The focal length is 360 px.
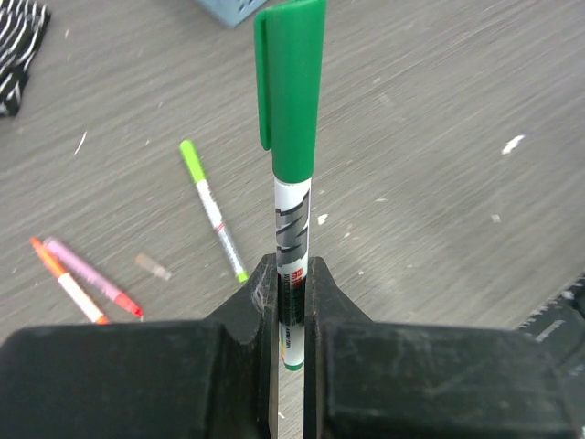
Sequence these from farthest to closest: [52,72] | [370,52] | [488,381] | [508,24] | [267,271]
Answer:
1. [508,24]
2. [370,52]
3. [52,72]
4. [267,271]
5. [488,381]

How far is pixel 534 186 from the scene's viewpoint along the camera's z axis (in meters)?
0.385

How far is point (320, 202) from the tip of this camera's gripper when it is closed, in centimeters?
20.7

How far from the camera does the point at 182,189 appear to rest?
0.337 metres

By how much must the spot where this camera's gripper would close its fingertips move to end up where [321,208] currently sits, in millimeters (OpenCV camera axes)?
(30, -30, 200)

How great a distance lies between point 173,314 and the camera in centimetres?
31.1

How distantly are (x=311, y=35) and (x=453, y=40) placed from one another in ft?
1.422

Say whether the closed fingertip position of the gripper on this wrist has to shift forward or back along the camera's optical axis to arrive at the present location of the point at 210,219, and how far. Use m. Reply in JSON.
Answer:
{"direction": "forward", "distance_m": 0.178}

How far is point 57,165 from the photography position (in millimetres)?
328

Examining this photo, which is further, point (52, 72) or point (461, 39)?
point (461, 39)

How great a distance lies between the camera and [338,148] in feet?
1.204

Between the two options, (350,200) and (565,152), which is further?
(565,152)

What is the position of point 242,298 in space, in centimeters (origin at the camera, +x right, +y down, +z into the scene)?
(-1.4, 2.1, 9.8)

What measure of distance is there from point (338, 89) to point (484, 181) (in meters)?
0.184

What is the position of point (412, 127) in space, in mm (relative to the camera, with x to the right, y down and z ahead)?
(128, -100, 383)

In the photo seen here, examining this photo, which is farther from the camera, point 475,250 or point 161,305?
point 475,250

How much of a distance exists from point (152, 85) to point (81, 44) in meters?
0.084

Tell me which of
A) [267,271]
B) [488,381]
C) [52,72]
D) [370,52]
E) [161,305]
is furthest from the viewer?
[370,52]

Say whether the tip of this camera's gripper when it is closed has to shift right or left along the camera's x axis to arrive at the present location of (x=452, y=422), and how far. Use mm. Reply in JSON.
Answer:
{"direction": "right", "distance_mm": 16}

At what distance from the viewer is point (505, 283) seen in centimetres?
35.5

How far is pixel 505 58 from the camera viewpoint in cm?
42.1

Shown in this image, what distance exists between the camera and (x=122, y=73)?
357 millimetres

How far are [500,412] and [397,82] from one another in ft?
1.356

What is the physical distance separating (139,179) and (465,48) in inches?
15.48

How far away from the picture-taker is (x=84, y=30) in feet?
1.192

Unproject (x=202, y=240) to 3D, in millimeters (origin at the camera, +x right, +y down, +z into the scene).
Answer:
(-83, 17, 329)

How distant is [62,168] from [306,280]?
1.018 ft
